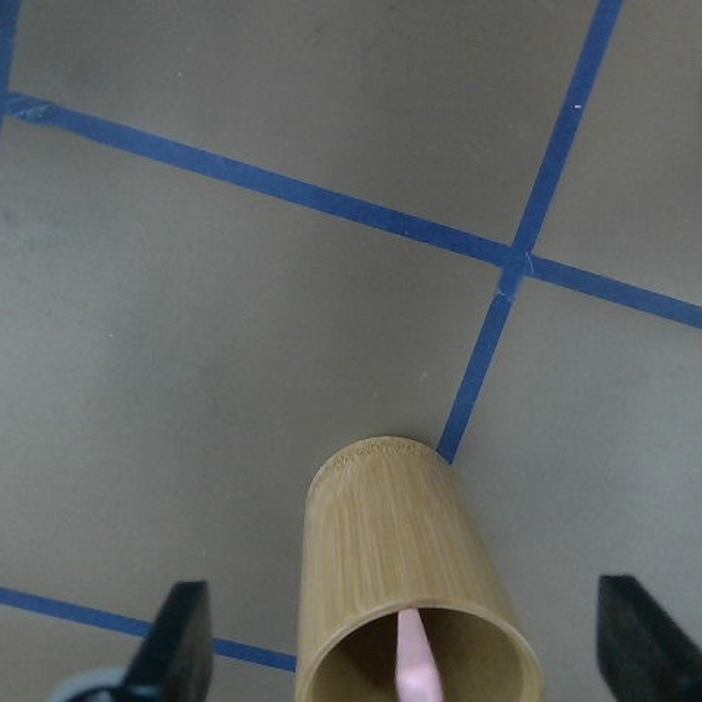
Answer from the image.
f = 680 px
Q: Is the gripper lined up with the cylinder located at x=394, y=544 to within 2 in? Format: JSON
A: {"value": true}
